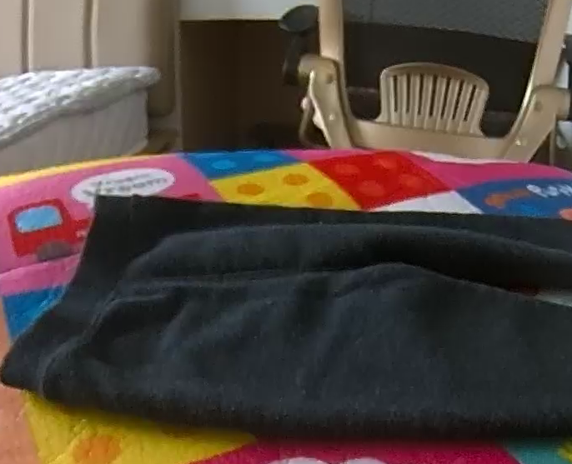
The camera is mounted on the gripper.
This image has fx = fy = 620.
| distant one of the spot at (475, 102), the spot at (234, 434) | spot at (475, 102) |
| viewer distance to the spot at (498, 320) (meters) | 0.330 |
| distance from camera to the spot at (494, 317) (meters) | 0.332 |
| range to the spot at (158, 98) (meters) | 1.429 |
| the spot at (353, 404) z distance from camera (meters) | 0.271 |
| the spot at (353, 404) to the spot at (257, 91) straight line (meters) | 1.626 |
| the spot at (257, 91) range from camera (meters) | 1.816 |
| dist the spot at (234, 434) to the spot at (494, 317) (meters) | 0.159 |
